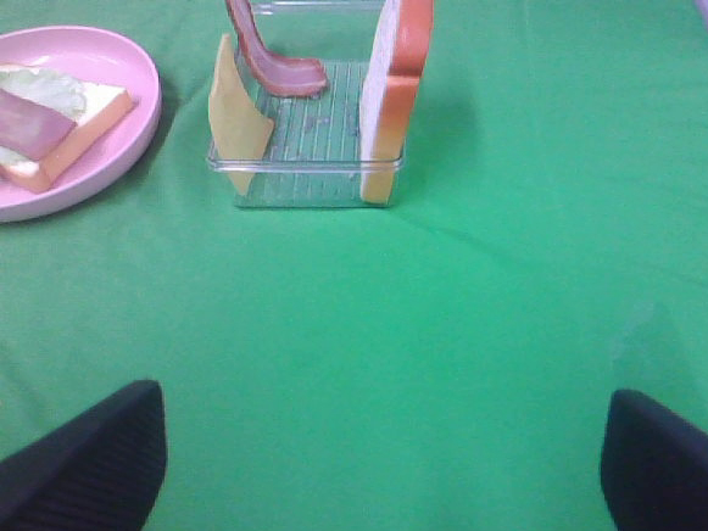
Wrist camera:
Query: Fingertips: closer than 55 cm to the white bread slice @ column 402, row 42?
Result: yes
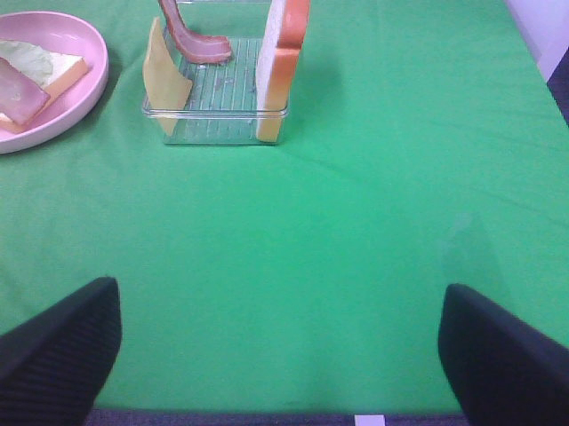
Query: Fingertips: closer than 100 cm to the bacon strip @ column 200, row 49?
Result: yes
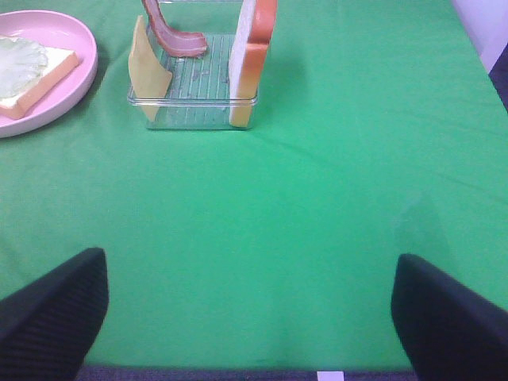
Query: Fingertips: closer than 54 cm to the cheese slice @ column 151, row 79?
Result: yes
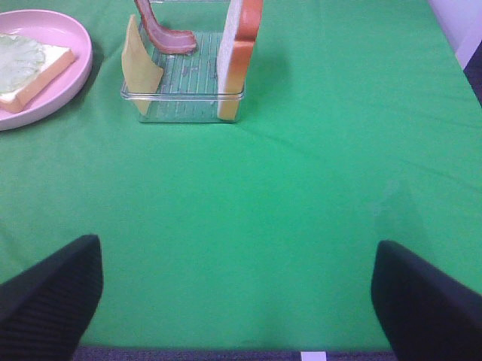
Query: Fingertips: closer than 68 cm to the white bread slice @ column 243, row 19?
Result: yes
